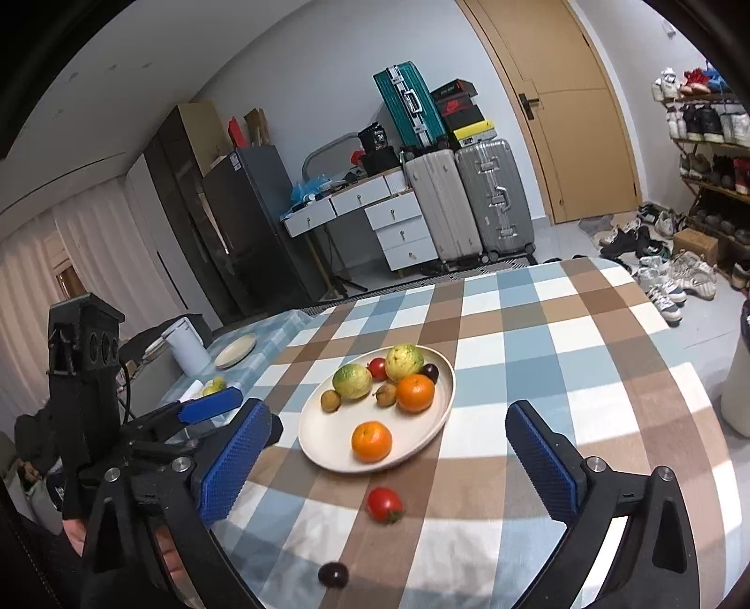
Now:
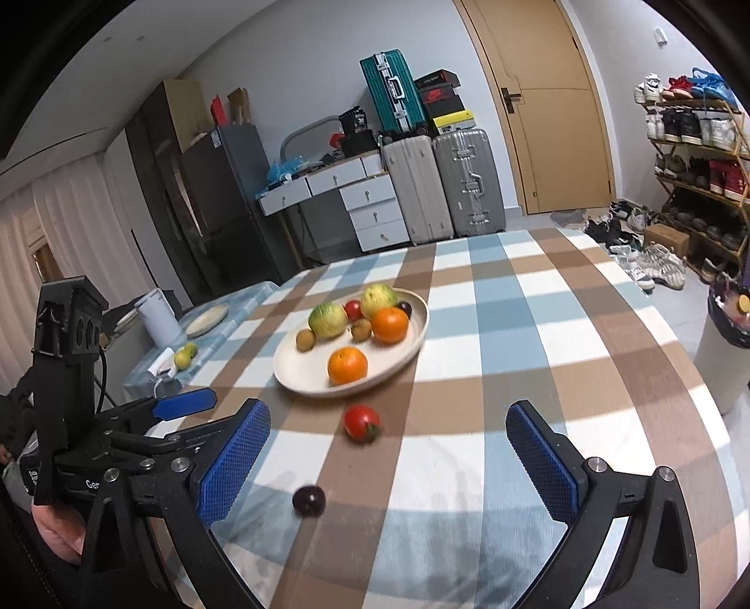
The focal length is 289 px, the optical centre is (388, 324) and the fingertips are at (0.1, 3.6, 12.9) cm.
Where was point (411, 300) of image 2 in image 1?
[437, 362]
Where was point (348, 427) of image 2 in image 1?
[371, 508]
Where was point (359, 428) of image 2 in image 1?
[382, 512]
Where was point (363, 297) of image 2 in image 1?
[388, 358]
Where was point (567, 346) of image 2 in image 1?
[597, 420]
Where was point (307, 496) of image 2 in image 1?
[332, 573]
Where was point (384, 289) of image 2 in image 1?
[409, 350]
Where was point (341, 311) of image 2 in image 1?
[366, 373]
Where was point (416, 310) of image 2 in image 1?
[443, 372]
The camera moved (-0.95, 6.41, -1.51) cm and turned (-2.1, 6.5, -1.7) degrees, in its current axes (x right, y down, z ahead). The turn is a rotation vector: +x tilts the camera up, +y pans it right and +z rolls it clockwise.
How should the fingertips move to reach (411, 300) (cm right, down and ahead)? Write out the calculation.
Match in image 1: (437, 362)
Lens distortion: small
With the camera's turn undone = (437, 362) rotated by (2.1, -6.5, 1.7) degrees = (403, 352)
Shift in y = 352 - 300 = 52 px
Pixels from centre = 352 - 324 = 28 px
Depth = (focal length * move down - pixels from centre * move ahead) / shift = (289 * 6.41 - 28 * (-1.51)) / 52 = (1852.49 - (-42.28)) / 52 = 1894.77 / 52 = 36.4 cm
Right of the camera = (x - centre x) * depth / focal length = (411 - 388) * 36.4 / 289 = 2.9 cm
Down from the camera = (y - centre y) * depth / focal length = (300 - 324) * 36.4 / 289 = -3.0 cm
Offset = (right, down, depth) - fingertips = (2.9, -3.0, 36.4) - (0.1, 3.6, 12.9) = (2.8, -6.6, 23.5) cm
Is that point where the fingertips would close? no
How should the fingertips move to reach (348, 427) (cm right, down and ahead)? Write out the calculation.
Match in image 1: (371, 508)
Lens distortion: too large to triangulate
Depth ~ 22.5 cm
Right of the camera ~ -3.3 cm
Down from the camera ~ 8.4 cm
Offset = (right, down, depth) - fingertips = (-3.3, 8.4, 22.5) - (0.1, 3.6, 12.9) = (-3.4, 4.8, 9.6) cm
Is that point where the fingertips would close? no
